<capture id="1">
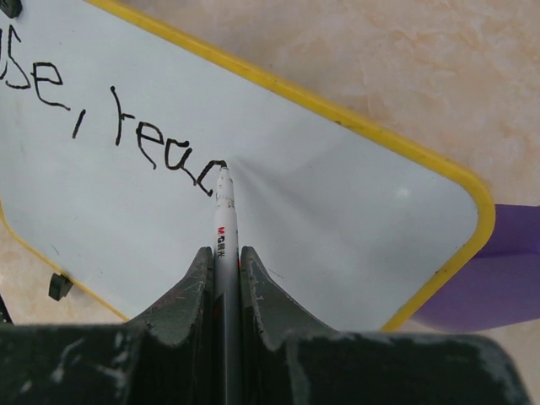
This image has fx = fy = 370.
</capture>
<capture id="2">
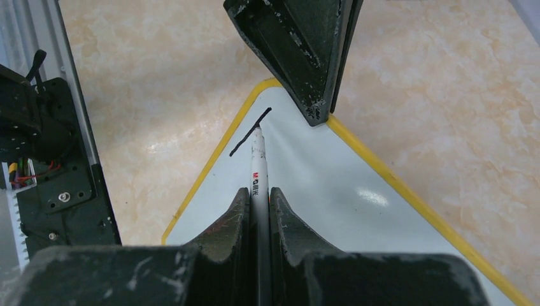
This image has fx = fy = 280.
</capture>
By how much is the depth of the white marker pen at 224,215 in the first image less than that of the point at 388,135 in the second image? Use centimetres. 25.6
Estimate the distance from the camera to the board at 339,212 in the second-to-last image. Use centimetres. 18.1
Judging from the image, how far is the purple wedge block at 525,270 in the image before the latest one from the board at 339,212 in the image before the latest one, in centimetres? 9.3
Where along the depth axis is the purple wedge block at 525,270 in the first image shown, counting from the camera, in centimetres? 18.4
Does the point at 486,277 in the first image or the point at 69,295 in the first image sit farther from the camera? point at 69,295 in the first image
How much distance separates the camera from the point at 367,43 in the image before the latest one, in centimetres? 40.8
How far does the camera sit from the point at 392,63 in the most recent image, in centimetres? 43.0
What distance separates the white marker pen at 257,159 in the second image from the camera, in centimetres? 15.6
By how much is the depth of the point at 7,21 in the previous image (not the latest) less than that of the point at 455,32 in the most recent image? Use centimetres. 22.8
